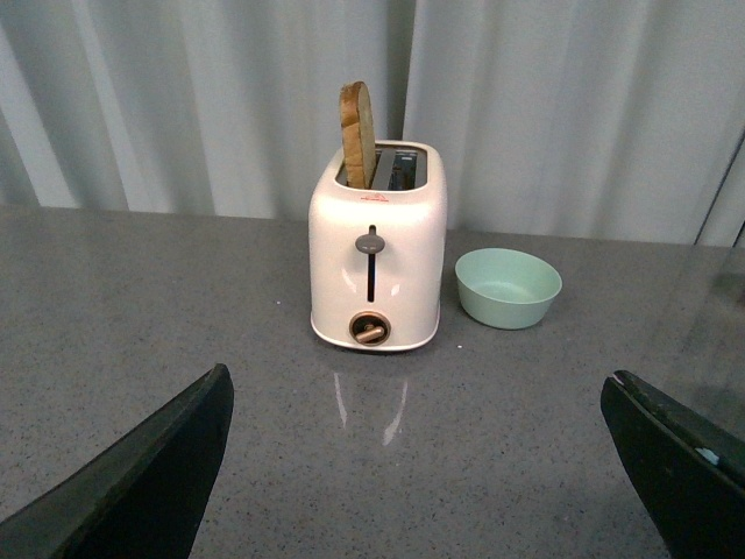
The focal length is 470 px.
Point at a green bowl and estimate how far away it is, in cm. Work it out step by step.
Position in the image: (508, 288)
Endpoints: (459, 288), (560, 288)
Span in pixels = 560 − 459 = 101 px
Real span ≈ 11.5 cm
Depth = focal length × real span ÷ span in pixels = 470 × 11.5 ÷ 101 = 53.5 cm
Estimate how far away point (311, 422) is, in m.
0.399
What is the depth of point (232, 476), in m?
0.352
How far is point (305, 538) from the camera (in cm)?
31.2
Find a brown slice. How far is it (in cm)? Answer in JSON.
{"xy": [357, 134], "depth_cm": 43.1}
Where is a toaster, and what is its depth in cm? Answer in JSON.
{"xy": [376, 239], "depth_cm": 37.8}
